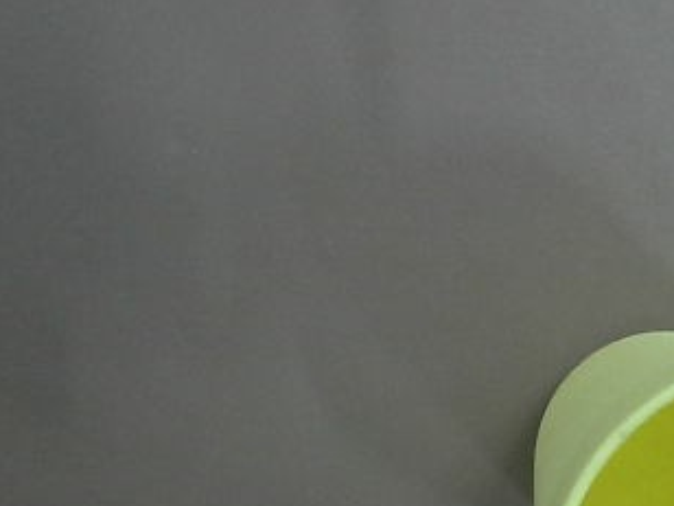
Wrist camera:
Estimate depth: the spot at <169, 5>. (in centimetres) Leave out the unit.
22.8
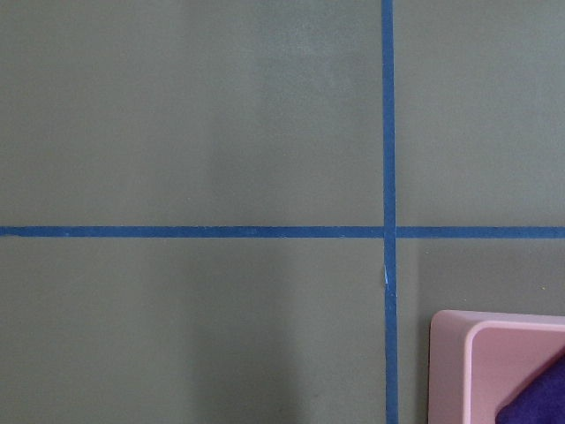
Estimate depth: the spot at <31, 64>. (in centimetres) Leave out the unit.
38.5
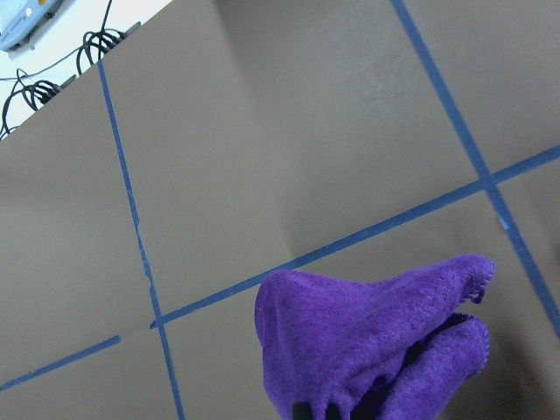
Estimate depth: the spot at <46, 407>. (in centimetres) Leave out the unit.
57.7
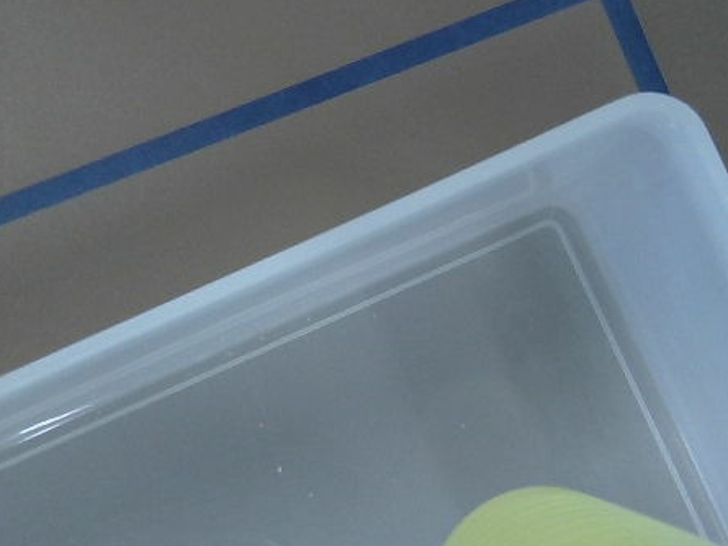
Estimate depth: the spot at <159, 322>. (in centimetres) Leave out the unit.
17.6
